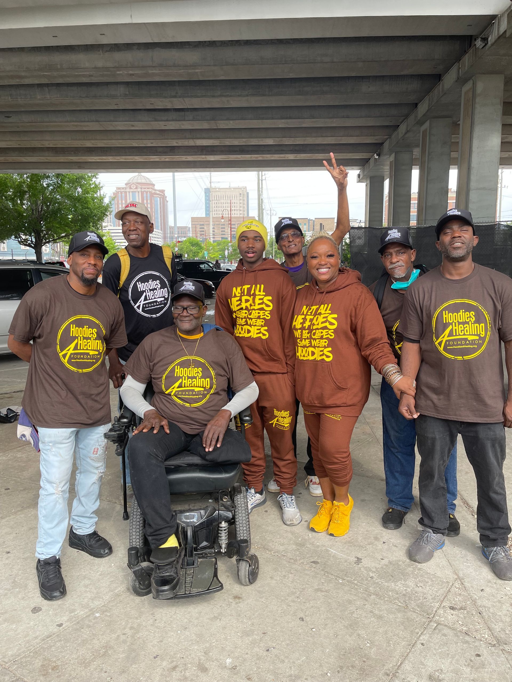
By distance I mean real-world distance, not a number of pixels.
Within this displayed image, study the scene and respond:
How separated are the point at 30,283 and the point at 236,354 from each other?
24.3 ft

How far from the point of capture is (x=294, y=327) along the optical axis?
11.0 feet

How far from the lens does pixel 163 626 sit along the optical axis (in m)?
2.46

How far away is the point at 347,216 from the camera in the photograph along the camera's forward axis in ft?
12.3

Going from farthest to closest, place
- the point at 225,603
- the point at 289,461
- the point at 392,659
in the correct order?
1. the point at 289,461
2. the point at 225,603
3. the point at 392,659

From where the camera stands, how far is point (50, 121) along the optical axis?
13805 mm

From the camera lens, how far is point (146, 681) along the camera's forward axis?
2117mm

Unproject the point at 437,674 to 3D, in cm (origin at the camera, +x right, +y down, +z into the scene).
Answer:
(77, 142, 213)

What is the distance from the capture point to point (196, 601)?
2.66 m

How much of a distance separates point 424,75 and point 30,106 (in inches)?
390

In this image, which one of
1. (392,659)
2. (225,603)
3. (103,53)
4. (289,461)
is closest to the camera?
(392,659)

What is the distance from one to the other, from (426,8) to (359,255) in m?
3.93

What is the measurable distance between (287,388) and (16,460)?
9.28ft

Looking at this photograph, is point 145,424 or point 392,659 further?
point 145,424

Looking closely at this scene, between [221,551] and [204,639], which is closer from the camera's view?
[204,639]

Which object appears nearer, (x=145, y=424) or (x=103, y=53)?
(x=145, y=424)

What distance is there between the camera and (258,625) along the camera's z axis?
2.46 m

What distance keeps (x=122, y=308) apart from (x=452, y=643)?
266cm

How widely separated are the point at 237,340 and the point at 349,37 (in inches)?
309

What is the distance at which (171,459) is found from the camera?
2859mm

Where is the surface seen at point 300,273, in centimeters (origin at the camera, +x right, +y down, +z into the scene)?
(35, -53, 398)

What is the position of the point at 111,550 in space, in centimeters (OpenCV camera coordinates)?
(-91, 132, 316)

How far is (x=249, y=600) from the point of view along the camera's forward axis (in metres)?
2.66
